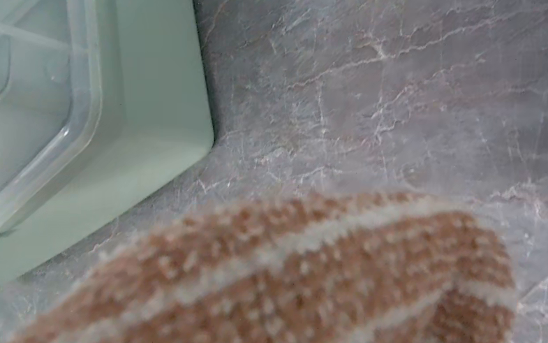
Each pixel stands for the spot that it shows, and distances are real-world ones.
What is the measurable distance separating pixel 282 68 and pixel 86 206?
190mm

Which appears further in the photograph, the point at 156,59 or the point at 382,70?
the point at 156,59

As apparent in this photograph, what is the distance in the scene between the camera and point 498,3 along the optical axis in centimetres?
24.3

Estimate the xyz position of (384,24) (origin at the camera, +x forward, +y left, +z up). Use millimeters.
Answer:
(283, -64, 80)

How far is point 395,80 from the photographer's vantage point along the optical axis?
273 millimetres

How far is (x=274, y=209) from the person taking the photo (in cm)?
6.5

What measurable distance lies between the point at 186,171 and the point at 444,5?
0.722 ft

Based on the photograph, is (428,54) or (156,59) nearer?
(428,54)

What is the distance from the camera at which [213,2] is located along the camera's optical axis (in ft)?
1.28

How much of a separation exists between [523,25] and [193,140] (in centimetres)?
21.0

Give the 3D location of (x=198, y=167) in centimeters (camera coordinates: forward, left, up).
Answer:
(37.3, 6.1, 0.2)

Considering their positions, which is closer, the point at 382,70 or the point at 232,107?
the point at 382,70

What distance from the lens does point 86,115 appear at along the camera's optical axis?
26.6 centimetres

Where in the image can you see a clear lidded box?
(8, 79)

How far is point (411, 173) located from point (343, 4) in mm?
114

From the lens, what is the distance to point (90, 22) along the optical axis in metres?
0.28

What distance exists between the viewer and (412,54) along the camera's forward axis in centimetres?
26.8

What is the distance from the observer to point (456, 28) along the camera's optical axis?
0.835ft
